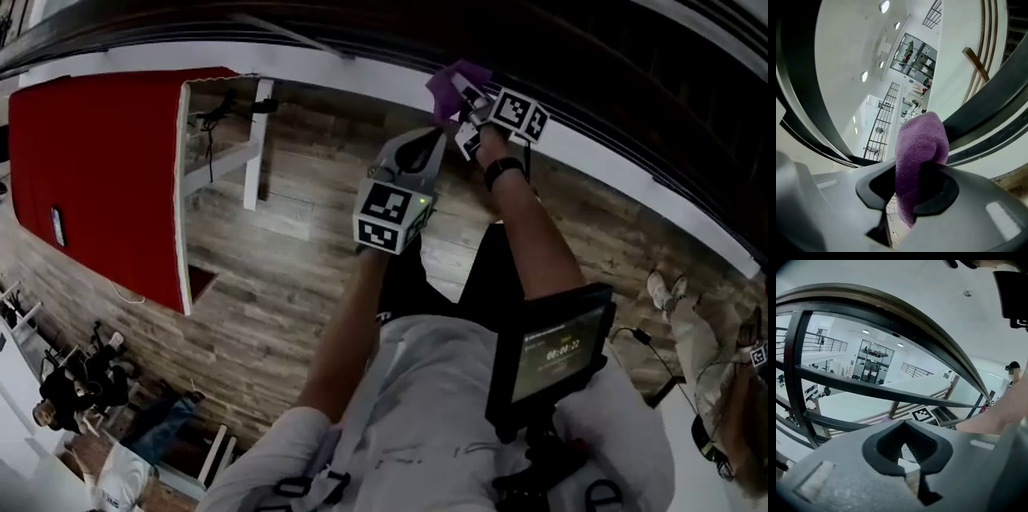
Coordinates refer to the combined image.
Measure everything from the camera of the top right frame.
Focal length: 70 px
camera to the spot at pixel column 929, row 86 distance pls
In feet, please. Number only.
21.2

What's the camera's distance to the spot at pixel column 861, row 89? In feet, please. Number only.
13.5

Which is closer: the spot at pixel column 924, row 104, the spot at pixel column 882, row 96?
spot at pixel column 882, row 96

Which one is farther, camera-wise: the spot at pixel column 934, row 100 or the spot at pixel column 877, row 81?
spot at pixel column 877, row 81

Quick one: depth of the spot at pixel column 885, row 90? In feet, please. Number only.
19.0

